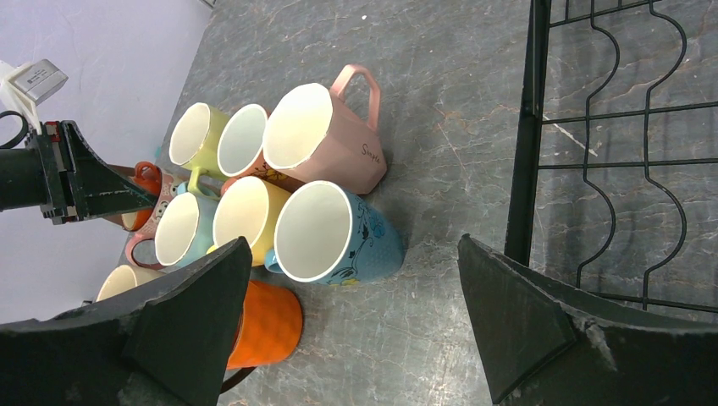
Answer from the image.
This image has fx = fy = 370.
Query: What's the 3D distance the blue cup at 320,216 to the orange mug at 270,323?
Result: ~124 millimeters
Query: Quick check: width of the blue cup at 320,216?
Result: ~70 millimeters
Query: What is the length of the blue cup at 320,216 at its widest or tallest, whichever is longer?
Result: ~118 millimeters
